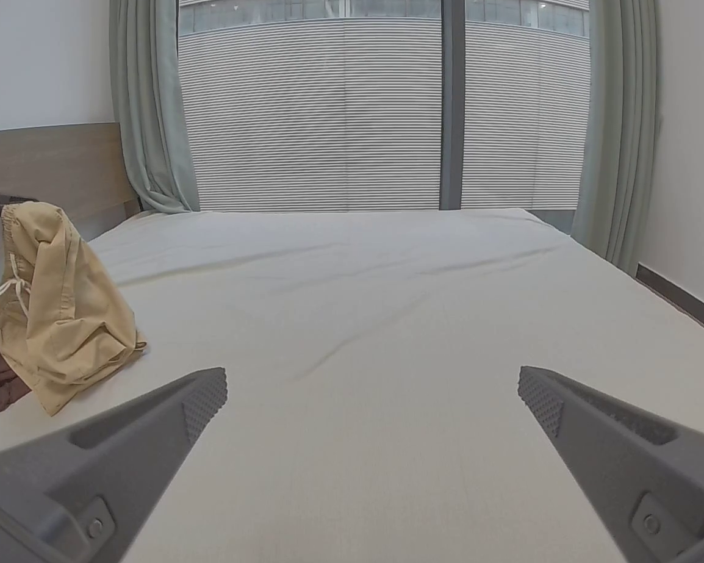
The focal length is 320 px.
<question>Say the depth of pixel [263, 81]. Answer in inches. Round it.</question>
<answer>Roughly 51 inches.</answer>
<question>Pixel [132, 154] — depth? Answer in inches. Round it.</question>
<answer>It's 50 inches away.</answer>
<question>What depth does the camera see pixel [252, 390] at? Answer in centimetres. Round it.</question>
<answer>I'd estimate 50 centimetres.</answer>
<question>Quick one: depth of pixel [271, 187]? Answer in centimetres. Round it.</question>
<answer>Somewhere near 154 centimetres.</answer>
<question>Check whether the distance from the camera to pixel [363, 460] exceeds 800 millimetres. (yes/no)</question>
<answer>no</answer>
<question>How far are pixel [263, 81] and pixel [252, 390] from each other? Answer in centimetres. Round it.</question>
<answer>Straight line: 141 centimetres.</answer>
